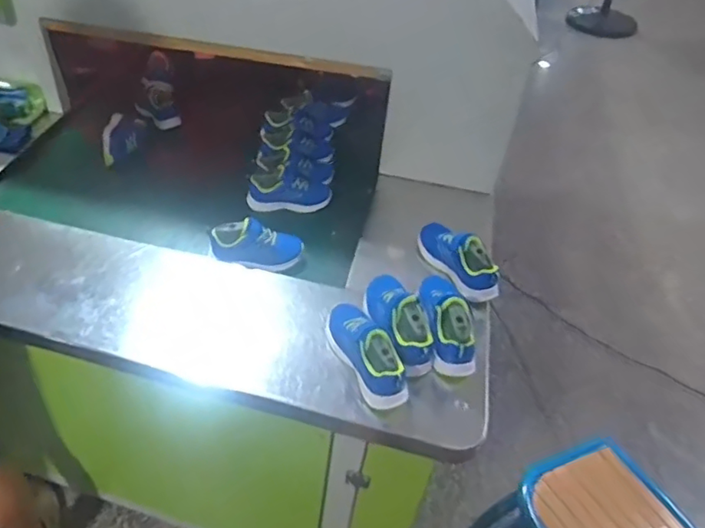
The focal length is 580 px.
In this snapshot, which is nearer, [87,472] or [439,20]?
[439,20]

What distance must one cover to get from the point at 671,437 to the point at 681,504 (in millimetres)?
159

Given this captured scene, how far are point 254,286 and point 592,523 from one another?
607 mm

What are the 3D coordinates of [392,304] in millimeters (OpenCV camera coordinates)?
(57, 57, 917)

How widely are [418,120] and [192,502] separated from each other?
92.6 cm

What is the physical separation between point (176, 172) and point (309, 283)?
17.10 inches

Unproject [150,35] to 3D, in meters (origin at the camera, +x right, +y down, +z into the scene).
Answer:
(-0.443, -0.503, 1.190)

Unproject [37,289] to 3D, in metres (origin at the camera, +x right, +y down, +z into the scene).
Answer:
(-0.520, 0.041, 0.921)

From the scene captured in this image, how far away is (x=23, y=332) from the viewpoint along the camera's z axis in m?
0.889

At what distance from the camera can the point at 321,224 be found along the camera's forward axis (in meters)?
1.177

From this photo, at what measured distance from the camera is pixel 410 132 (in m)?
1.197

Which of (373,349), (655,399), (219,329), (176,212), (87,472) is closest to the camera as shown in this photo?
(373,349)

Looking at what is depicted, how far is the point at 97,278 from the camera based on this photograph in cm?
98.2

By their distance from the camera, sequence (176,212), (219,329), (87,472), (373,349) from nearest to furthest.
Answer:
(373,349)
(219,329)
(176,212)
(87,472)

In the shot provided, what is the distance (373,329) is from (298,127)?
0.640 metres

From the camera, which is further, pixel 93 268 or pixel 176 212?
pixel 176 212

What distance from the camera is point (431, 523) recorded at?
4.779ft

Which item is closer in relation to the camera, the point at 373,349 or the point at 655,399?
the point at 373,349

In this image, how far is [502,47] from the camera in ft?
3.406

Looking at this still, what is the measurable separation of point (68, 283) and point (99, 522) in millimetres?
728

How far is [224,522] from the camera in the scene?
1.307m

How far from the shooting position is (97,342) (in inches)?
35.29

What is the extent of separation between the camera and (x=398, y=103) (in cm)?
116.1
